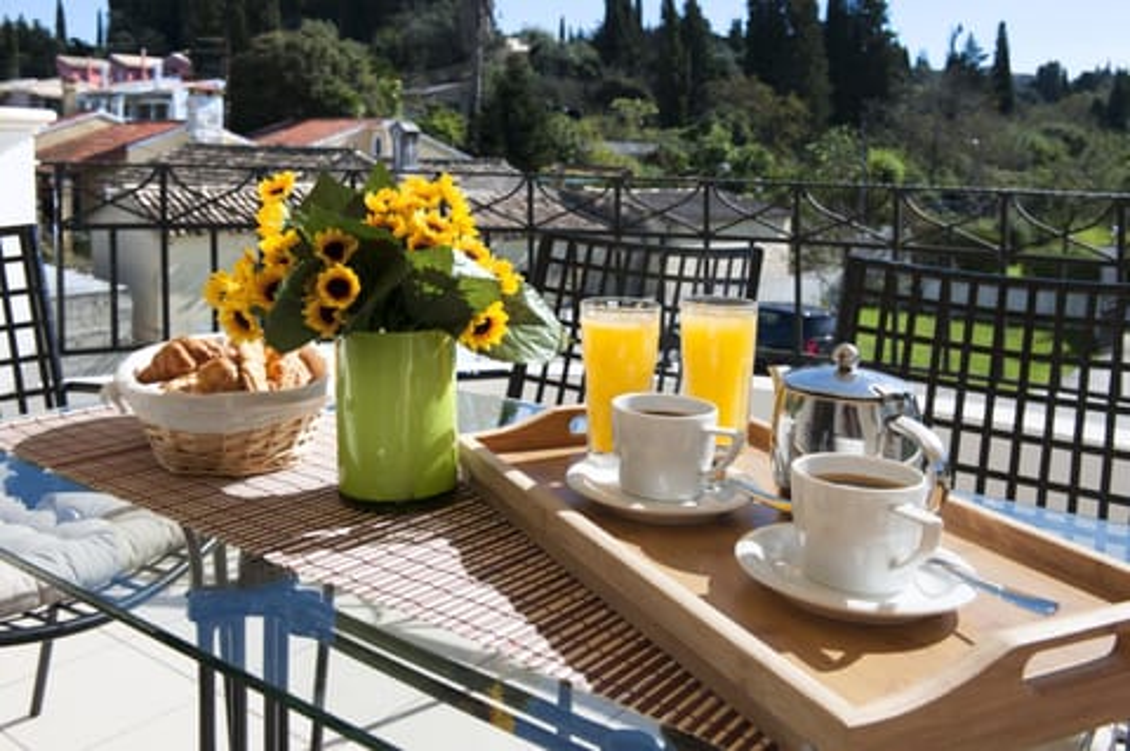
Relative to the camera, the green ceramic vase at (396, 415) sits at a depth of 131.7 centimeters.
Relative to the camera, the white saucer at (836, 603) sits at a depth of 108.4 centimeters.
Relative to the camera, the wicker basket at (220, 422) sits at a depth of 137.5 centimeters.
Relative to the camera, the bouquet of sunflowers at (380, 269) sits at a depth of 127.4 centimeters.
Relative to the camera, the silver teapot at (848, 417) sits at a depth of 123.3 centimeters.
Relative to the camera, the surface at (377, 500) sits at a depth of 133.4 centimeters.
